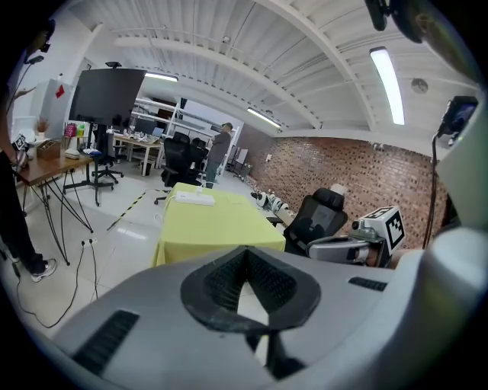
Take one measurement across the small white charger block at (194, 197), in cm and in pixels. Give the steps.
Physical size: about 21.3 cm
Edges: (176, 196), (213, 200)
Size in the image = sqrt((213 - 176)^2 + (200 - 196)^2) = 37 px
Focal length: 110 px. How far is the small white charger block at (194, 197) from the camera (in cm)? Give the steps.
Depth = focal length * physical size / size in the image = 110 * 21.3 / 37 = 63.3 cm
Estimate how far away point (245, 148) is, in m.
6.858
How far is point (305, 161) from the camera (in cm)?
293.6
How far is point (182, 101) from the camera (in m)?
4.397
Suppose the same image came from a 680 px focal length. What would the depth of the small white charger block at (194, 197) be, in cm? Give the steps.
Depth = focal length * physical size / size in the image = 680 * 21.3 / 37 = 391.5 cm
